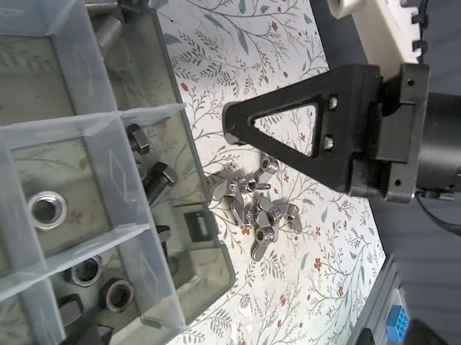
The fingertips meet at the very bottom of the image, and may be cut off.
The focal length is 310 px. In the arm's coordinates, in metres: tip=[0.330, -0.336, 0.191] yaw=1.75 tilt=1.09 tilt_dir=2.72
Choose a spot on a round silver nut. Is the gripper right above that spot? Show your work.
Round silver nut: pixel (47, 204)
Where the gripper would land: (68, 314)
Offset right in the picture ≈ -0.020 m
Offset up in the picture ≈ 0.065 m
Picture right, in the arm's axes = (cos(yaw), sin(yaw)) = (cos(1.75), sin(1.75)) = (-0.178, 0.984)
Picture up, in the arm's axes = (-sin(yaw), cos(yaw)) = (-0.984, -0.178)
Move = offset right × picture right + offset up × picture up = -0.020 × (-0.178, 0.984) + 0.065 × (-0.984, -0.178) = (-0.060, -0.031) m
Target = tip + move = (0.330, -0.336) + (-0.060, -0.031) = (0.270, -0.367) m
Length of the move = √((-0.060)² + (-0.031)²) = 0.068 m
Lined up (within 0.02 m)? 0.068 ≥ 0.02, so no
